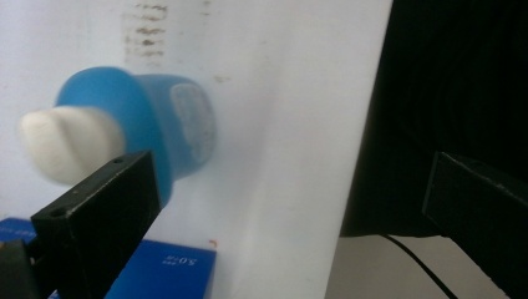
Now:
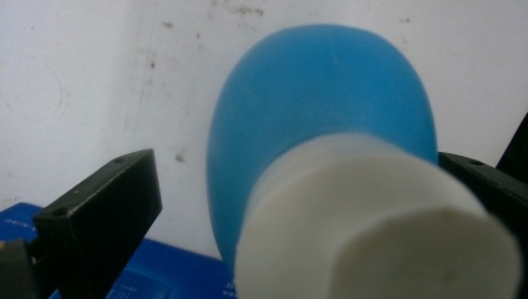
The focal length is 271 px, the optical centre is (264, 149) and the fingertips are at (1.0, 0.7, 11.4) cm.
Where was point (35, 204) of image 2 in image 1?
[21, 217]
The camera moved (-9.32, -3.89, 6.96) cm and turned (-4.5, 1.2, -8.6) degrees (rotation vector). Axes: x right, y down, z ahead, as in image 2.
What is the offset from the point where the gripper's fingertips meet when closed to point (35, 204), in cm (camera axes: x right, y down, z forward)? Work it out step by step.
Same point in image 1: (21, 217)
Lens distortion: small
Corrected for the turn = (21, 217) rotated by (4.5, -1.2, 8.6) degrees = (7, 158)
Disparity in y = 158 − 204 = -46 px
Pixels from centre = 158 − 149 = 9 px
Depth = (focal length × move down − pixels from centre × move ahead) ÷ disparity = (271 × (-3.89) − 9 × 6.96) ÷ (-46) = (-1054.19 − 62.64) ÷ (-46) = -1116.83 ÷ (-46) = 24.3 cm
Right of the camera ≈ -20.8 cm
Down from the camera ≈ 5.0 cm
From the fingertips = (right, down, depth) − fingertips = (-20.8, 5.0, 24.3) − (1.0, 0.7, 11.4) = (-21.8, 4.3, 12.9) cm
Between the fingers? no
